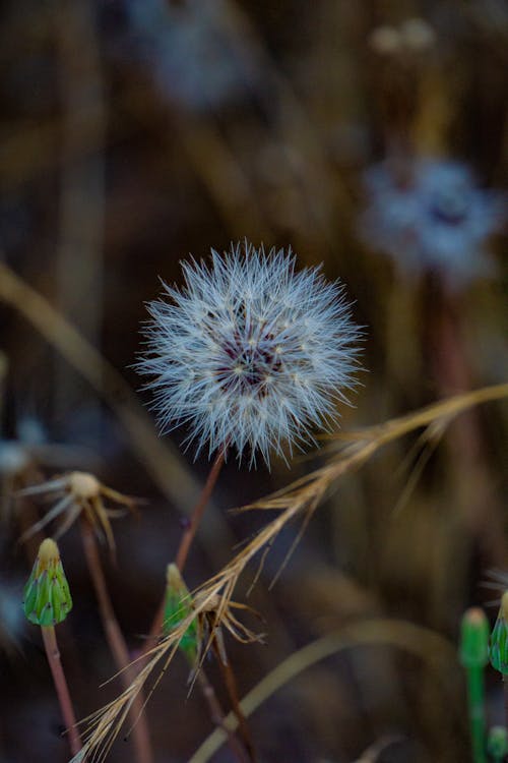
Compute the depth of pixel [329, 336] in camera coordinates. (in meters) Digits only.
0.224

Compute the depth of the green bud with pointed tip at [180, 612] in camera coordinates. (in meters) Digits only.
0.208

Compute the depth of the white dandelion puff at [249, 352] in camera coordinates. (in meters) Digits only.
0.223

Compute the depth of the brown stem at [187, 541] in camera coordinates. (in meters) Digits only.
0.218

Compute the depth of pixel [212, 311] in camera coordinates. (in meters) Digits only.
0.228

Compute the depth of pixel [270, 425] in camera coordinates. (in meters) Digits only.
0.217

